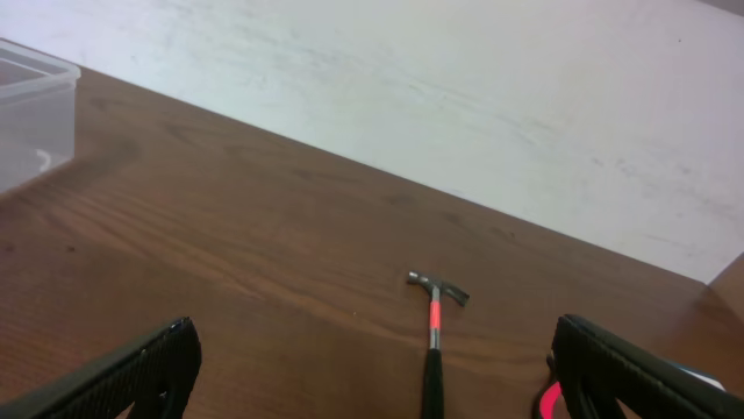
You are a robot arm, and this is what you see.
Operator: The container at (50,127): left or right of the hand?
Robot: Left
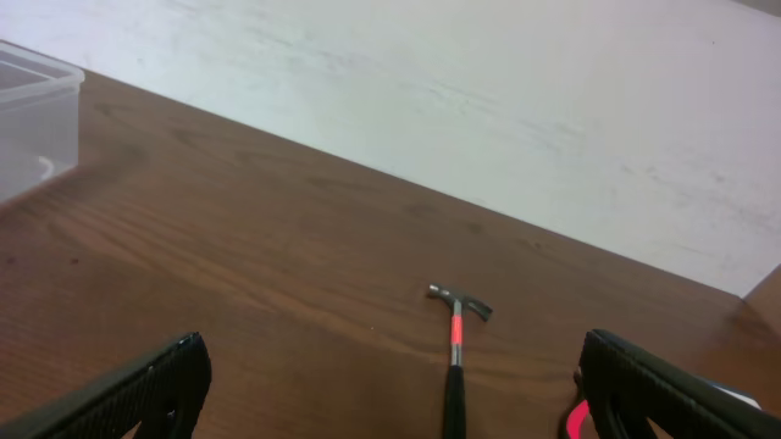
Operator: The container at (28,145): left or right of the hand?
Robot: Left
